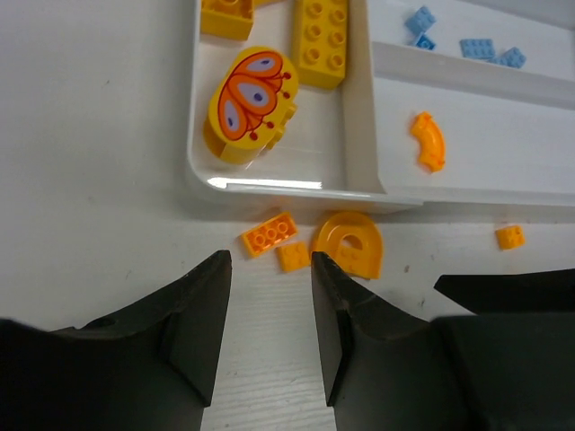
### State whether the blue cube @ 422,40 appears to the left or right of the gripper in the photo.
Right.

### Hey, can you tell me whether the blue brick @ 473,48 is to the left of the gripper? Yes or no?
No.

